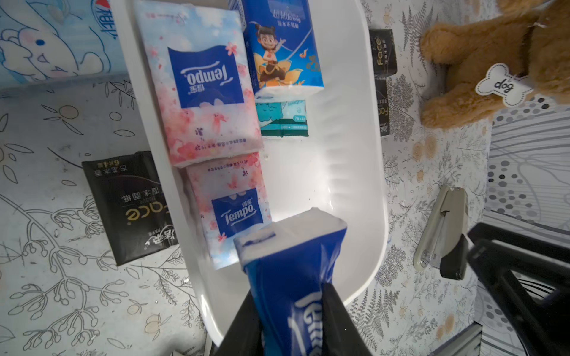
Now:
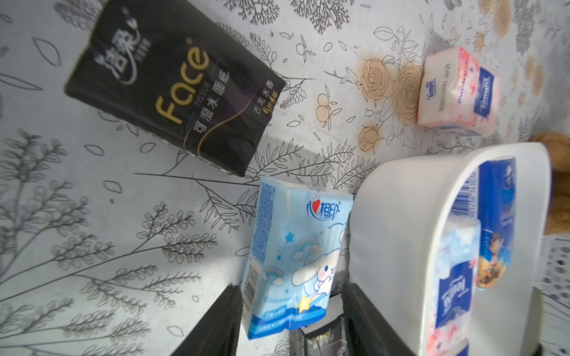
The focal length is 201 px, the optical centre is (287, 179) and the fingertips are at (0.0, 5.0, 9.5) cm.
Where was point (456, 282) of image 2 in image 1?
[213, 67]
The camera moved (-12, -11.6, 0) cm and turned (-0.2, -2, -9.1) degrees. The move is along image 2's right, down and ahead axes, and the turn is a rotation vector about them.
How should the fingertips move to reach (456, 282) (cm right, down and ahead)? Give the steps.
Same point in image 1: (213, 67)
Lens distortion: small
With the camera's turn undone = (213, 67) rotated by (0.2, 2, 9.1) degrees = (239, 58)
Disparity in y = 58 - 282 = -224 px
Pixels from centre = 58 - 179 = -121 px
Depth = (focal length * move down - pixels from centre * move ahead) / disparity = (201 * (-11.6) - (-121) * 0) / (-224) = (-2331.6 - 0) / (-224) = -2331.6 / (-224) = 10.4 cm
Right of the camera: about 8.7 cm
Down from the camera: about 5.0 cm
From the fingertips = (right, down, depth) - fingertips = (8.7, 5.0, 10.4) - (0.0, 5.0, 9.5) = (8.7, 0.0, 0.9) cm
Would the fingertips close on that exact spot? no
